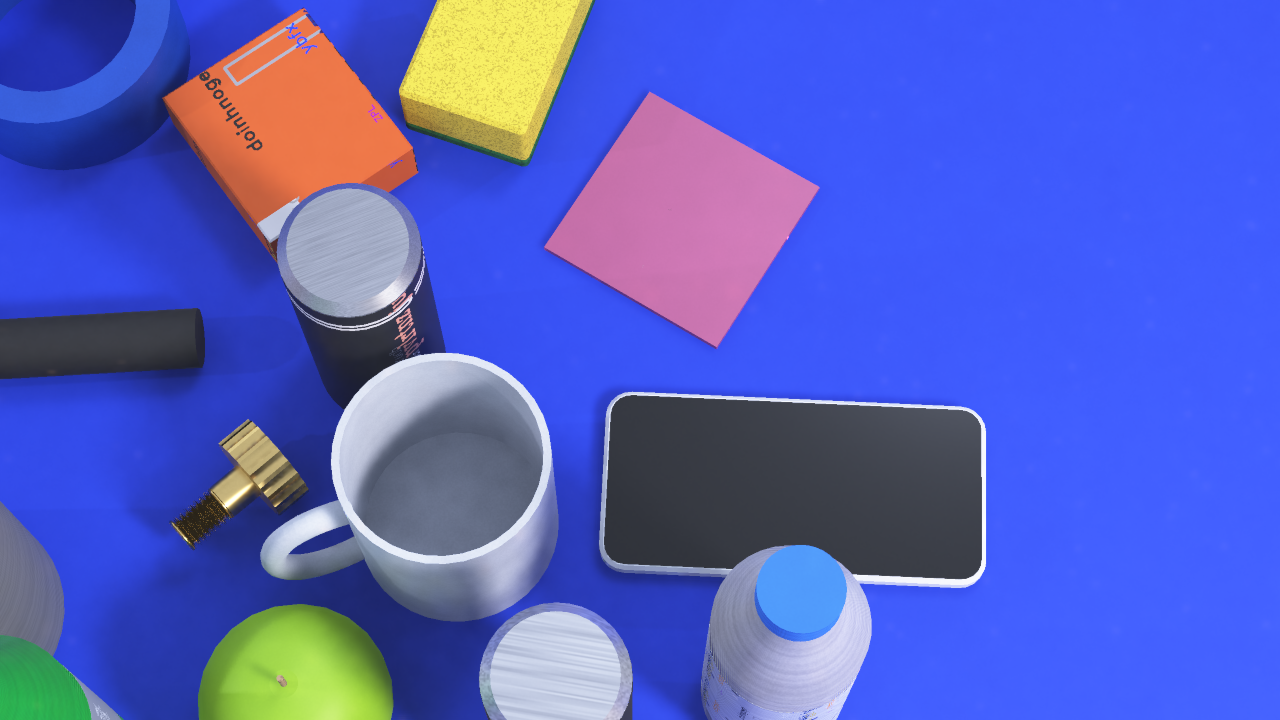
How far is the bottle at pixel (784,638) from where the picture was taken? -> 781 millimetres.
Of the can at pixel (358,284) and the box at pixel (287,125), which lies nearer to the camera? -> Looks like the can.
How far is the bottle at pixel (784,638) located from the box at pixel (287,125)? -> That's roughly 344 millimetres.
